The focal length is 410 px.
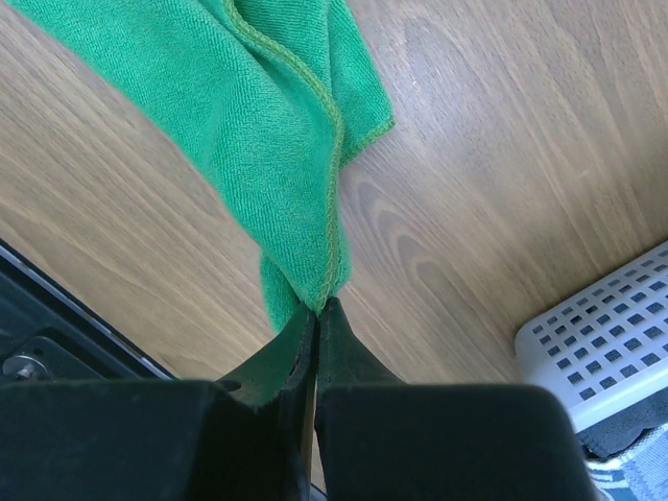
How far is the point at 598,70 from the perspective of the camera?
213 millimetres

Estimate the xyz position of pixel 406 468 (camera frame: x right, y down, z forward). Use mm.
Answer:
(5, 16, 30)

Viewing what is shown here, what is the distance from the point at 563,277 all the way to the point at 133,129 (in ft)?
0.90

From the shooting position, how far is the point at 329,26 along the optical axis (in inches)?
7.72

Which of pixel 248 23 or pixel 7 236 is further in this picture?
pixel 7 236

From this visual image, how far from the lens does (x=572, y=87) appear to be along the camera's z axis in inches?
8.50

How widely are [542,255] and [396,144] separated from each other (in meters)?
0.12

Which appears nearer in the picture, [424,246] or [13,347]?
[424,246]

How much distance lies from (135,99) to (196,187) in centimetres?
5.3

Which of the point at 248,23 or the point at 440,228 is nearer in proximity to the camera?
the point at 248,23

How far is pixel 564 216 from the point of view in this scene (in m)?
0.25

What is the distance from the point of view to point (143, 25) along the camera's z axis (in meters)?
0.19

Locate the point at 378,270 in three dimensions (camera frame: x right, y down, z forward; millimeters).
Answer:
(27, 11, 263)

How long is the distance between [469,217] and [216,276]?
16.0 cm

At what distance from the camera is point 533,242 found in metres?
0.26

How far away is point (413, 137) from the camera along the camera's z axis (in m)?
0.23

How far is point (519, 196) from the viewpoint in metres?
0.24
